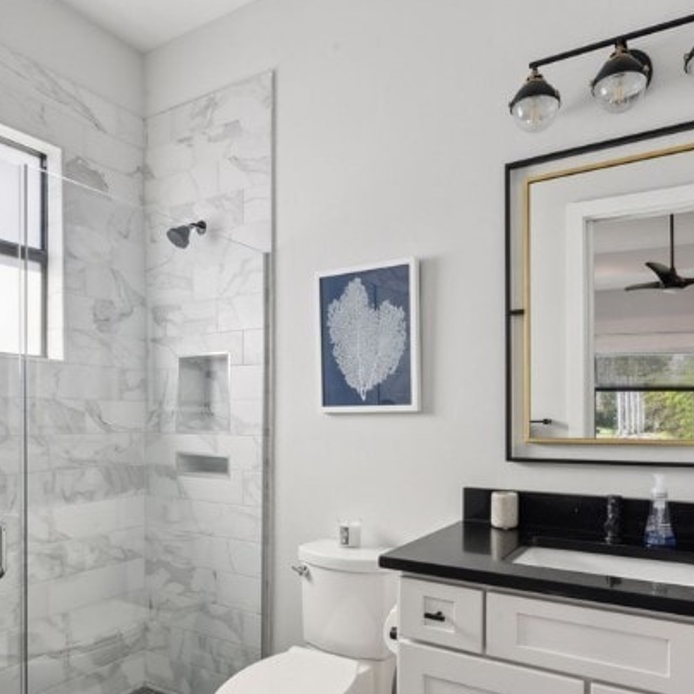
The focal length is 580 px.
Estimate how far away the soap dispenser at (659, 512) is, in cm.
151.1
